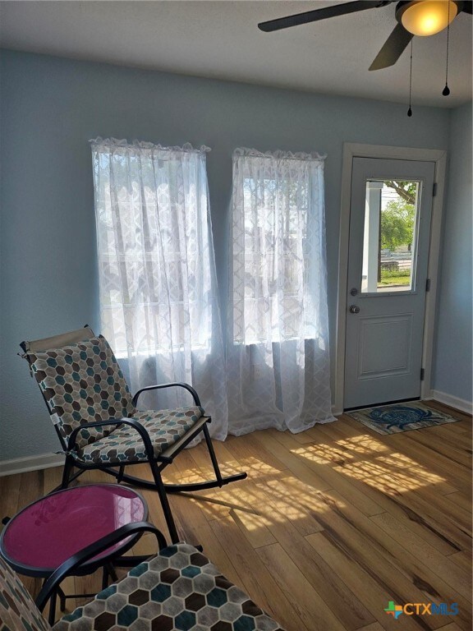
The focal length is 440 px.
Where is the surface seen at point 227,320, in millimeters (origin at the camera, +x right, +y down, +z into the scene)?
(-64, 39, 3250)

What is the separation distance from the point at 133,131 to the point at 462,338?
3.11m

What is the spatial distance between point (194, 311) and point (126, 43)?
5.41 feet

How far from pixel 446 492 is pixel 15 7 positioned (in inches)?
133

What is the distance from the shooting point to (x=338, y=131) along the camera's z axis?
3418 millimetres

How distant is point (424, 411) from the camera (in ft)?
12.5

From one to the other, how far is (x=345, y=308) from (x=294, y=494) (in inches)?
64.8

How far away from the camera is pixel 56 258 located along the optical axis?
2.77 meters

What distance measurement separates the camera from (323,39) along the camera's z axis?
2.42 meters

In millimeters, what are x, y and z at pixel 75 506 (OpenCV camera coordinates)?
(-585, 696, 1606)

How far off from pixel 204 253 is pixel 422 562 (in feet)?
7.11

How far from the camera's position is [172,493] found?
8.50 ft

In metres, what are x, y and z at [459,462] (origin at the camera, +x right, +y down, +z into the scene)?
(1.47, 0.97, 2.90)

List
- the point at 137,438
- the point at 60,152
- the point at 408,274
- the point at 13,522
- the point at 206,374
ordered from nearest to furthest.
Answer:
the point at 13,522
the point at 137,438
the point at 60,152
the point at 206,374
the point at 408,274

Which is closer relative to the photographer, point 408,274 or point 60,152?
point 60,152

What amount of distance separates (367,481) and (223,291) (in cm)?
158

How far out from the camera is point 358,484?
2.66 m

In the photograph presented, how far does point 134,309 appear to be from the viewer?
2918 millimetres

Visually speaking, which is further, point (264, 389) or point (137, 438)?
point (264, 389)

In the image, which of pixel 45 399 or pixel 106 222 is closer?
pixel 45 399

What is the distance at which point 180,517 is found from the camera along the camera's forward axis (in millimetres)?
2357

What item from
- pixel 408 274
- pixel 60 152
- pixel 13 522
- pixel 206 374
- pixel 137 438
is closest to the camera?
pixel 13 522

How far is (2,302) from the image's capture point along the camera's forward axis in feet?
8.77
